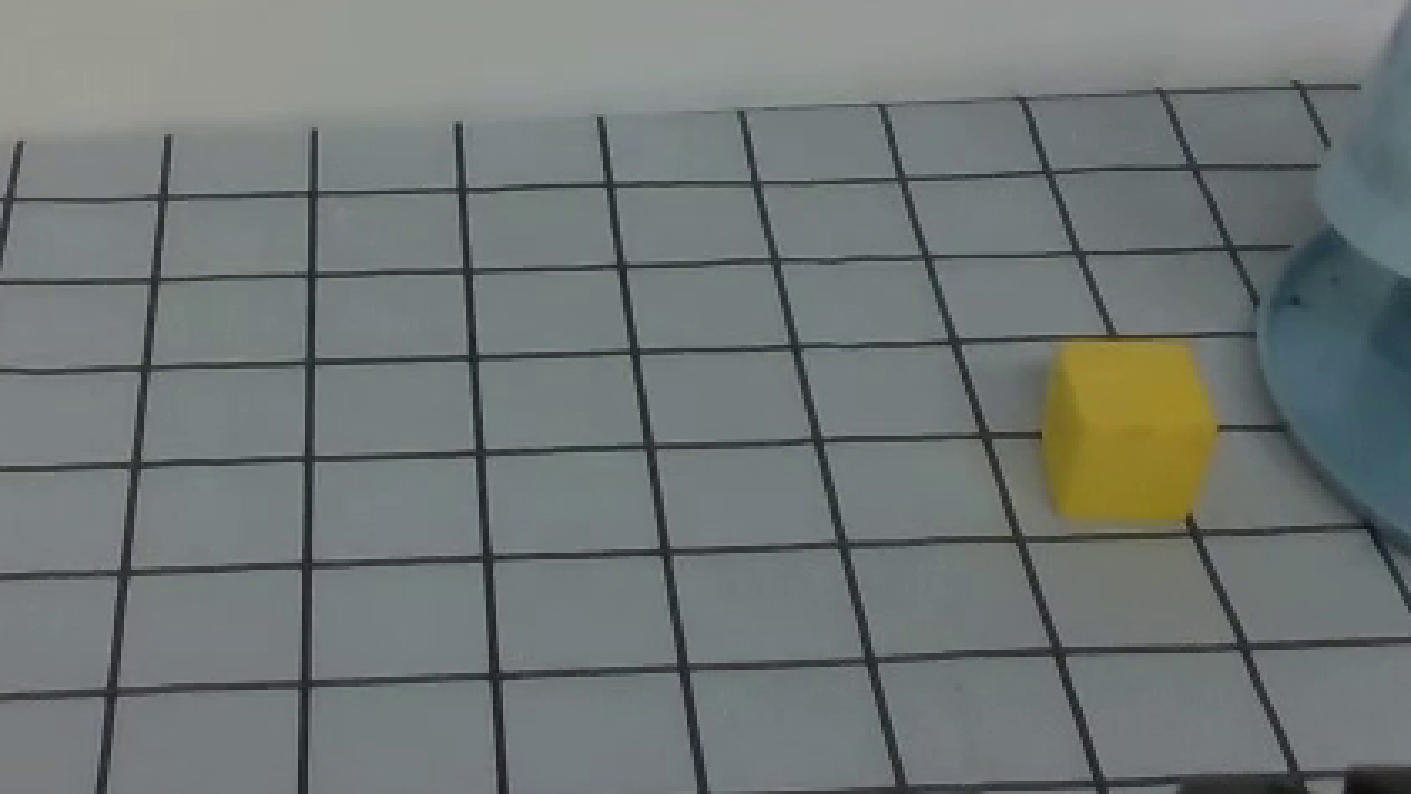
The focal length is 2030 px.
<question>Width across the yellow block, please.</question>
<answer>roughly 4.6 centimeters</answer>
